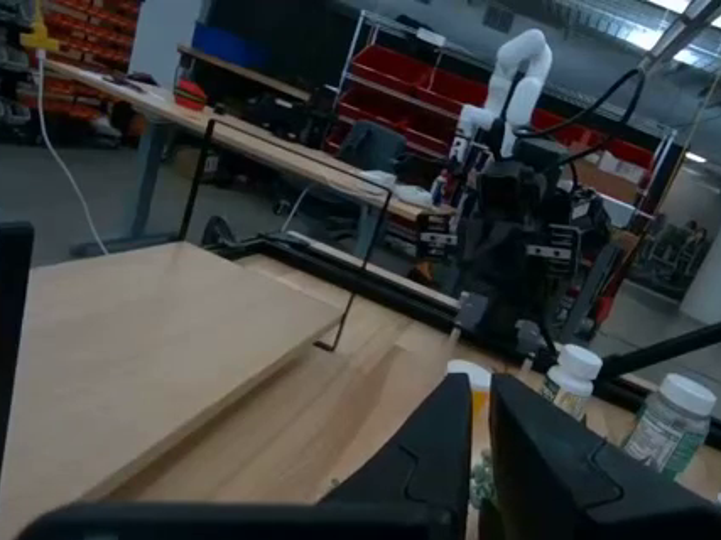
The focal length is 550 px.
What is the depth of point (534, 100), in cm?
237.8
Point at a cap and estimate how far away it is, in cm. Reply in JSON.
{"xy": [679, 388], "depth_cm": 52.6}
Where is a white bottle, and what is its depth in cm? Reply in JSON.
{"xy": [566, 385], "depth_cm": 57.1}
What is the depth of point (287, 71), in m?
4.900
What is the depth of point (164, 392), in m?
0.335
